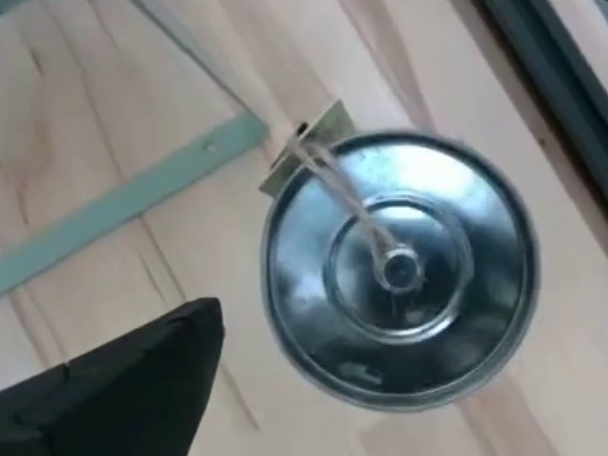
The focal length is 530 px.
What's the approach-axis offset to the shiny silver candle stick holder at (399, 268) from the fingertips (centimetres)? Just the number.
2.8

